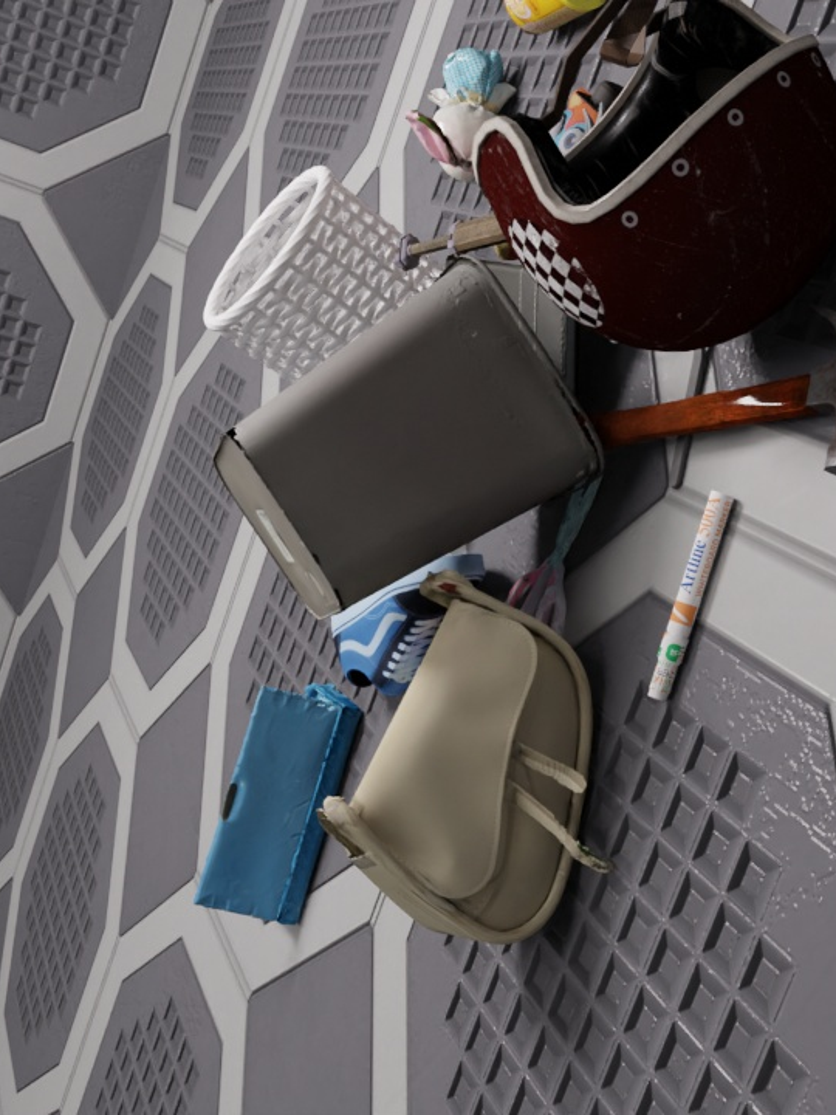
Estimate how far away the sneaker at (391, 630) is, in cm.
126.5
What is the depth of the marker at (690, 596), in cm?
96.1
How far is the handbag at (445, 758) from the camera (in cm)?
99.7
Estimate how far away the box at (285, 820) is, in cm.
140.7
